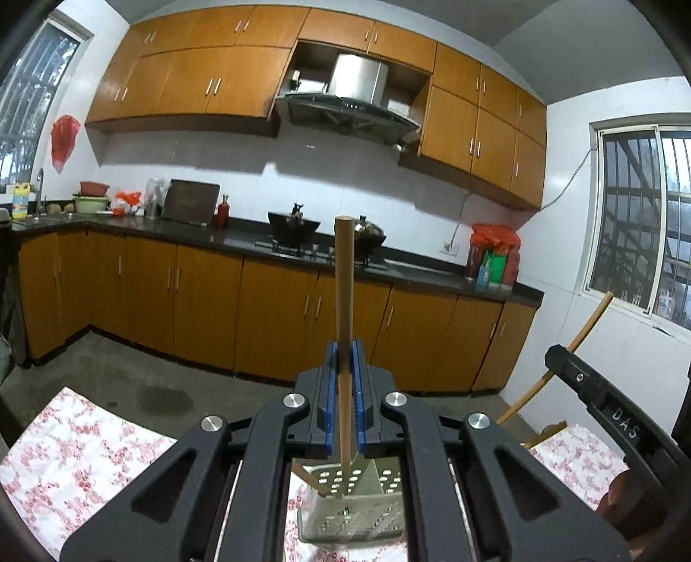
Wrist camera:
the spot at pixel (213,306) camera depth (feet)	4.2
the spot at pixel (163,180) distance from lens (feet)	4.9
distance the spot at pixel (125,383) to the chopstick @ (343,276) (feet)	5.2
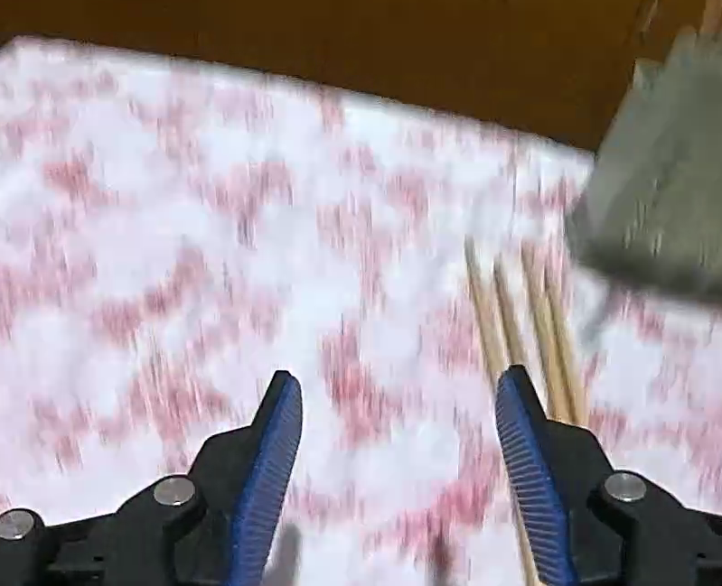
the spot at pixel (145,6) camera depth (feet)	4.4
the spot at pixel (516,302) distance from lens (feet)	0.9
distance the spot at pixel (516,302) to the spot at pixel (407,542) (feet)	0.5
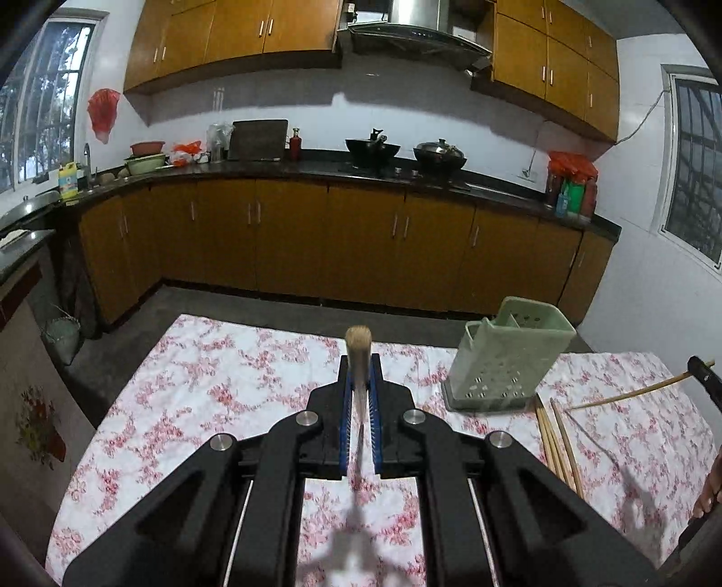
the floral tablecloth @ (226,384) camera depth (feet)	1.1
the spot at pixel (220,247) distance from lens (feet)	4.8
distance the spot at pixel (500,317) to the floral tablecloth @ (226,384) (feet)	1.2
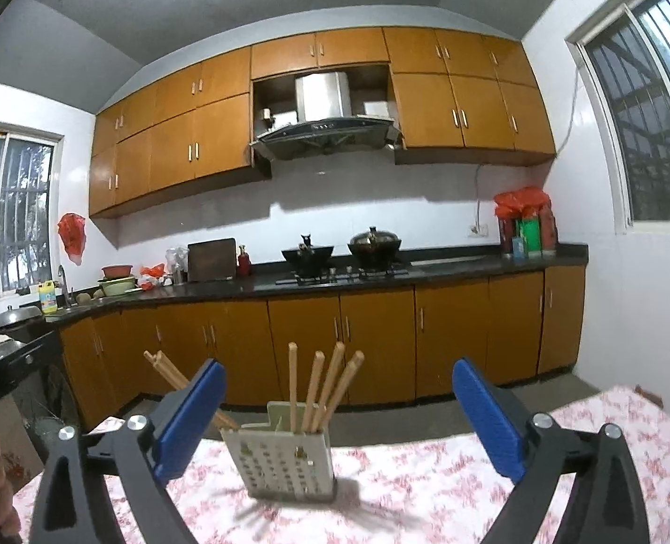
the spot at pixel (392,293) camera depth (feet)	4.7
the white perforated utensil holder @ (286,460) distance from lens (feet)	1.0
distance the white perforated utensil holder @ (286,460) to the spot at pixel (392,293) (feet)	3.9
